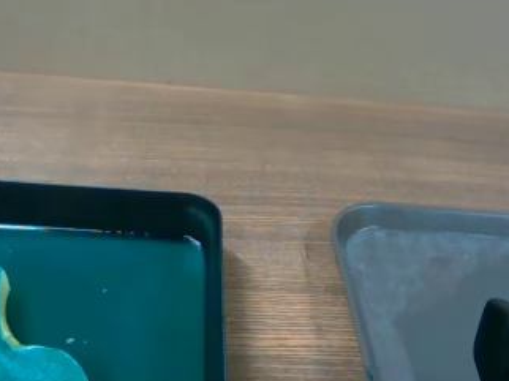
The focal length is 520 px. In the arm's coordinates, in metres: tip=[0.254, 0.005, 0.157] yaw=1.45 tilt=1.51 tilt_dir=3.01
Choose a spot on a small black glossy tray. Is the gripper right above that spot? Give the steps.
Small black glossy tray: pixel (106, 253)
Going straight down, the gripper lands: below the picture
Error right in the picture: about -0.062 m
Error up in the picture: about 0.202 m
Picture right, in the arm's axes = (cos(yaw), sin(yaw)) = (cos(1.45), sin(1.45)) = (0.121, 0.993)
Picture up, in the arm's axes = (-sin(yaw), cos(yaw)) = (-0.993, 0.121)
Move = error right * picture right + error up * picture up = -0.062 * (0.121, 0.993) + 0.202 * (-0.993, 0.121) = (-0.208, -0.037) m
New position = tip + move = (0.254, 0.005) + (-0.208, -0.037) = (0.046, -0.032) m
Length of the move = sqrt((-0.208)^2 + (-0.037)^2) = 0.211 m
Lined up (within 0.02 m)? 0.211 >= 0.02, so no
